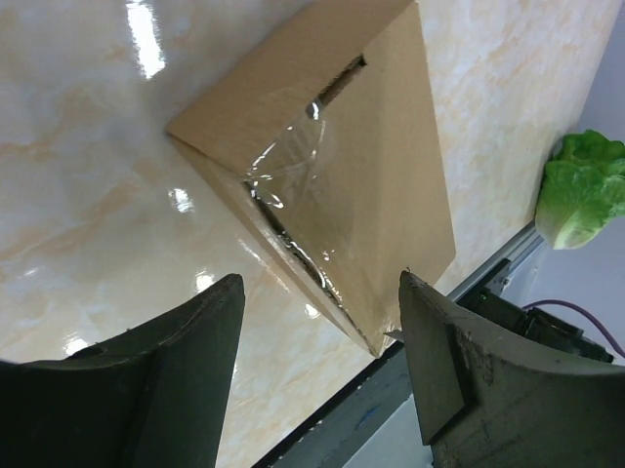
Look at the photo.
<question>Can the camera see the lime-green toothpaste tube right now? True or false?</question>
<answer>False</answer>
